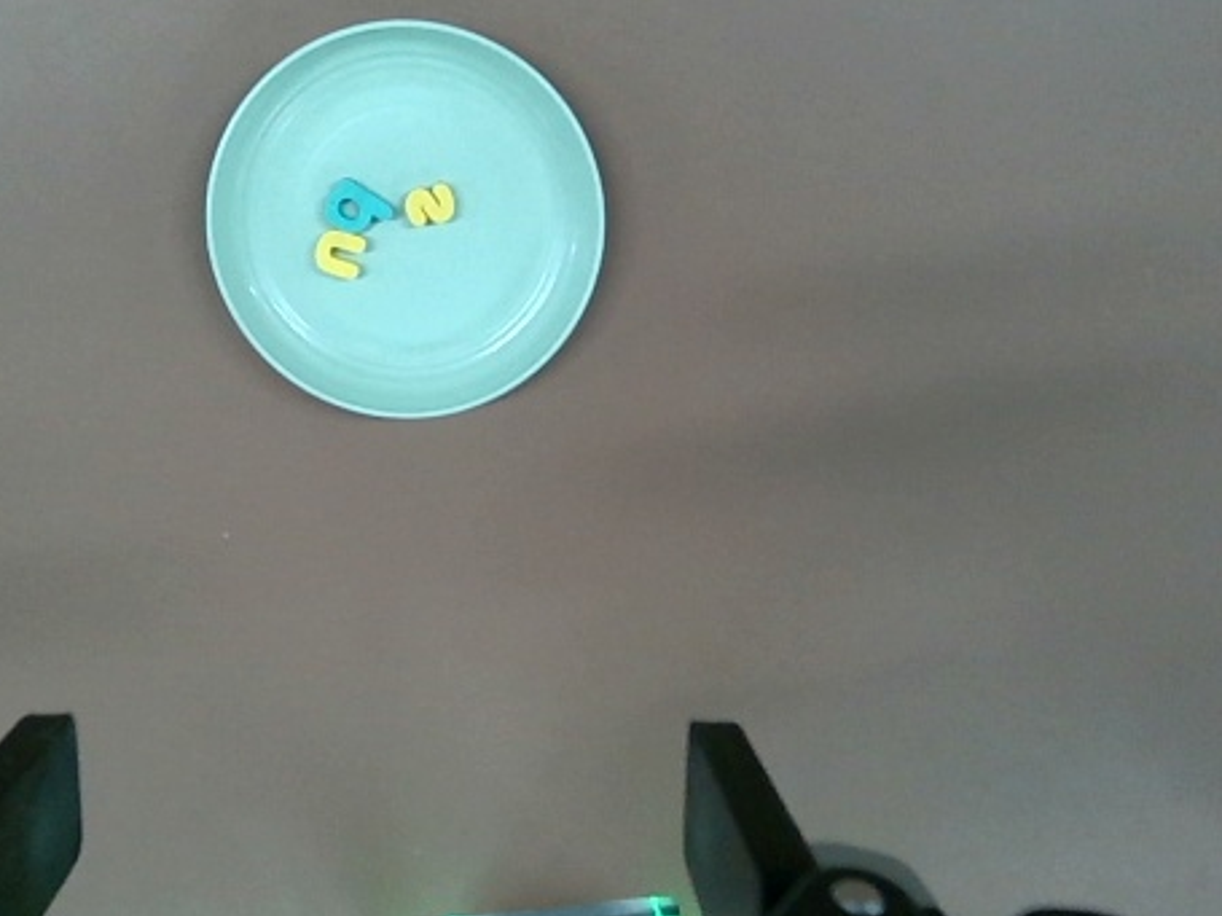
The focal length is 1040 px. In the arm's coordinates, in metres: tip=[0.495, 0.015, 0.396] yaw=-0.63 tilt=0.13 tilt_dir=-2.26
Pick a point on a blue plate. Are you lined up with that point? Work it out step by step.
Blue plate: at (468, 302)
Where the gripper would land: (437, 298)
Error right in the image ≈ 0.016 m
Error up in the image ≈ -0.002 m
Image right, in the arm's axes = (cos(yaw), sin(yaw)) = (cos(-0.63), sin(-0.63)) = (0.808, -0.589)
Image up, in the arm's axes = (-sin(yaw), cos(yaw)) = (0.589, 0.808)
Move = error right · image right + error up · image up = 0.016 · (0.808, -0.589) + (-0.002) · (0.589, 0.808) = (0.012, -0.011) m
Target = tip + move = (0.495, 0.015) + (0.012, -0.011) = (0.507, 0.004) m
Length of the move = √(0.012² + (-0.011)²) = 0.016 m
Lined up (within 0.02 m)? 0.016 < 0.02, so yes
